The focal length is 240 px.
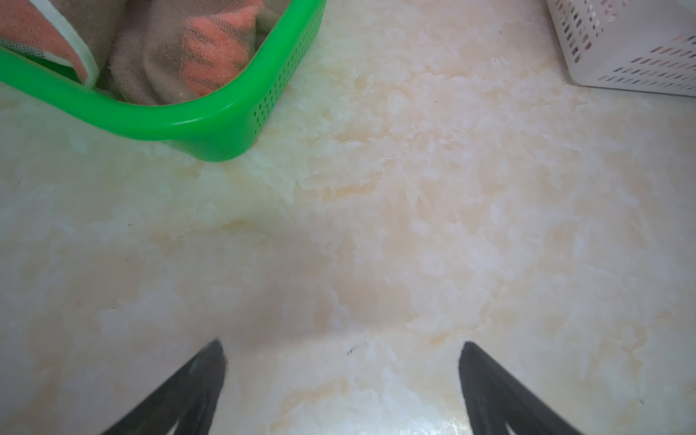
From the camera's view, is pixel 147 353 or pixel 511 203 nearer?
pixel 147 353

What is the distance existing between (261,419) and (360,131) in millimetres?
229

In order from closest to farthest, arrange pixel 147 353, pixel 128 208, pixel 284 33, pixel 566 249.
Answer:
pixel 284 33, pixel 147 353, pixel 128 208, pixel 566 249

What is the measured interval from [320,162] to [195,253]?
123 mm

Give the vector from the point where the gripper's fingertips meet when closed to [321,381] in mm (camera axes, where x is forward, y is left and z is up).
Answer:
(80, 12, -59)

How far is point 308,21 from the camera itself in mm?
144

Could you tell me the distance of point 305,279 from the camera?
0.192 metres

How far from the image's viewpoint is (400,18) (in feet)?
0.936

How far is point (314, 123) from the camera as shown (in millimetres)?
233

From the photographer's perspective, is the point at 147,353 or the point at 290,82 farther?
the point at 290,82

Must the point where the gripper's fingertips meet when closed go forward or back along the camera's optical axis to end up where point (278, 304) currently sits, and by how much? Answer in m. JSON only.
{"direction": "forward", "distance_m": 0.091}

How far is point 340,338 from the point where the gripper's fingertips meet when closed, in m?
0.095

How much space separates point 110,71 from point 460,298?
283 millimetres

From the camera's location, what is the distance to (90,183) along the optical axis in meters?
0.194

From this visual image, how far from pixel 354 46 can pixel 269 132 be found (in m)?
0.136

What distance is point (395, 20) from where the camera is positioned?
283 mm

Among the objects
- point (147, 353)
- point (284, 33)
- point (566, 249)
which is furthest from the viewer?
point (566, 249)

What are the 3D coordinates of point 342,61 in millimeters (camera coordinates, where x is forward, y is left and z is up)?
(258, -3, 153)

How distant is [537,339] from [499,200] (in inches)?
4.48

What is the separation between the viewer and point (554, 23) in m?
0.299

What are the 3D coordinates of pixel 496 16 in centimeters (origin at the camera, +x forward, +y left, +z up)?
(30.5, -19.6, 23.4)

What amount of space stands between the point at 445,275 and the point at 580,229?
5.84 inches

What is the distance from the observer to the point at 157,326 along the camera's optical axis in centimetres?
17.2

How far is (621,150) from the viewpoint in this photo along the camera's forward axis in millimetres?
266

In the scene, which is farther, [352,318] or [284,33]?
[352,318]

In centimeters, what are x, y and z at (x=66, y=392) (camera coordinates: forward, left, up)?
(15.6, 17.5, -10.6)

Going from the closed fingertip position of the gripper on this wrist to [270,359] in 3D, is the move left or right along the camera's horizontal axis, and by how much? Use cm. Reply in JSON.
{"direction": "left", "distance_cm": 4.8}
